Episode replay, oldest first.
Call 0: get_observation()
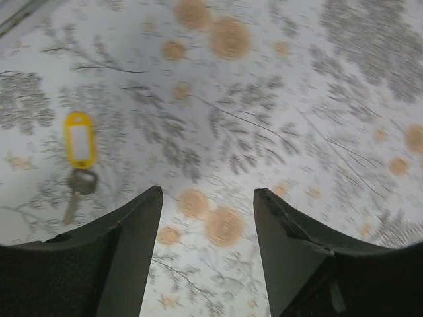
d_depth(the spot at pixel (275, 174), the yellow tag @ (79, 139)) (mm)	37
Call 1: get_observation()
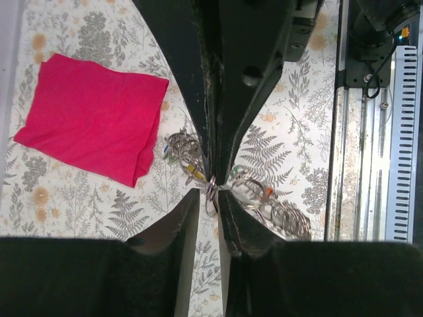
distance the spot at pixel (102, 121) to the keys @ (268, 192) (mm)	360
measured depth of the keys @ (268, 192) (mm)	467
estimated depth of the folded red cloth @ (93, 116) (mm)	529
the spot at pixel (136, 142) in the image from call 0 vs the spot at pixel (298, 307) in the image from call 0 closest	spot at pixel (298, 307) in the image from call 0
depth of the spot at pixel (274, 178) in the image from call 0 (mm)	261
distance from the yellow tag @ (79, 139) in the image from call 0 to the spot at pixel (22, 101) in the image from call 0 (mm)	54
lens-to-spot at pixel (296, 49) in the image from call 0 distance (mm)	255
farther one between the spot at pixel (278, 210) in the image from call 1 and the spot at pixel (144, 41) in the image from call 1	spot at pixel (144, 41) in the image from call 1
